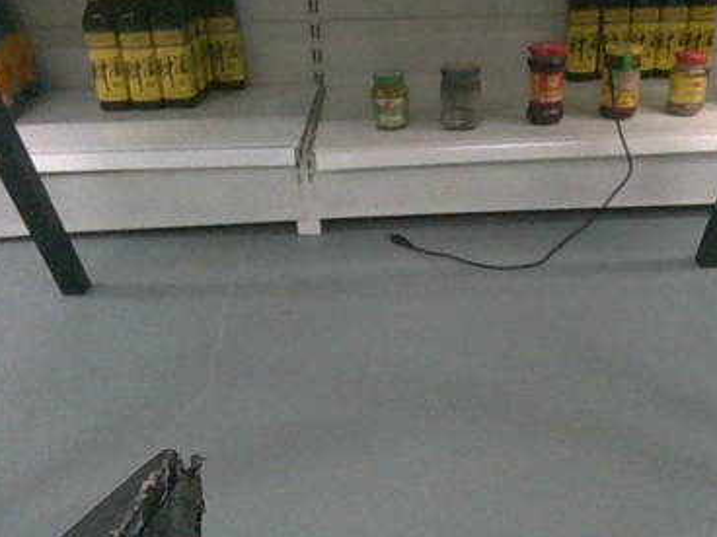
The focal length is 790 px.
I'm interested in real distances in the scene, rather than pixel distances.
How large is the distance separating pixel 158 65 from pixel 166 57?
2.3 centimetres

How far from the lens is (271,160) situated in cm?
135.1

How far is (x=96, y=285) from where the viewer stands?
1318 millimetres

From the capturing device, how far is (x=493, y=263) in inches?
51.20

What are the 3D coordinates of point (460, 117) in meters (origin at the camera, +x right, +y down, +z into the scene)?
(0.179, -0.263, 1.370)

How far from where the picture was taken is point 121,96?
152.7 cm

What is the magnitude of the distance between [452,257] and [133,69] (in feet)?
2.25

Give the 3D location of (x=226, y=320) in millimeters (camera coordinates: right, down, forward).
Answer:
(-194, 78, 1202)

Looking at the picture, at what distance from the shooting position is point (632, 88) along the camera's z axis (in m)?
1.36

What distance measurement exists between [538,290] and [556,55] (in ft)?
1.38

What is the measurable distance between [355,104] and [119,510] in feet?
4.96

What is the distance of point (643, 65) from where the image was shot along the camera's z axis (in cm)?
158.9

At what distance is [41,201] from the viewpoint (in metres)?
1.16

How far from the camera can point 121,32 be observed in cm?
145.9

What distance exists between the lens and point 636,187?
1358 mm

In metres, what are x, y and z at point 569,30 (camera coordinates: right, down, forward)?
(0.424, -0.481, 1.561)
